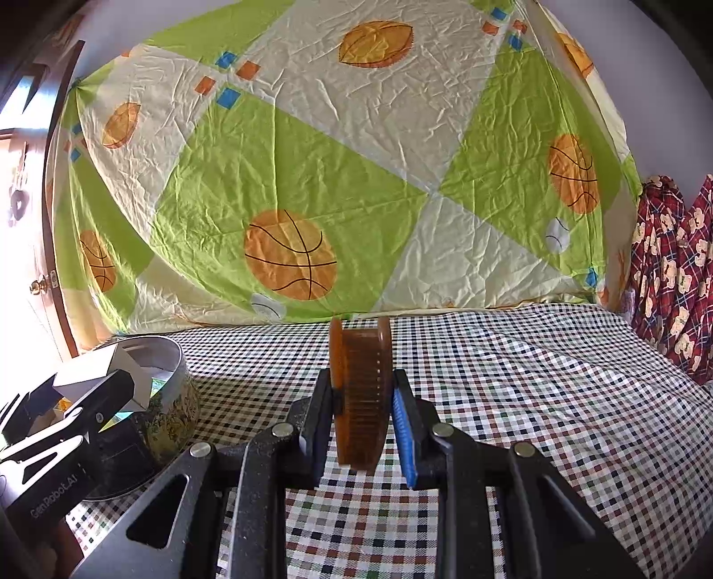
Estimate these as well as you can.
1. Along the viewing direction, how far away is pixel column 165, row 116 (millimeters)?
Roughly 331 mm.
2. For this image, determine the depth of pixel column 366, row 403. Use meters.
Depth: 0.106 m.
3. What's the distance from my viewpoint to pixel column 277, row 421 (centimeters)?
Maybe 25.1 cm.
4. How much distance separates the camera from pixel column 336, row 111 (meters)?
It's roughly 0.350 m from the lens.
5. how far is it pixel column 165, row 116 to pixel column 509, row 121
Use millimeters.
It's about 636 mm.
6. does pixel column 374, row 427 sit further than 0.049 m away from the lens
yep
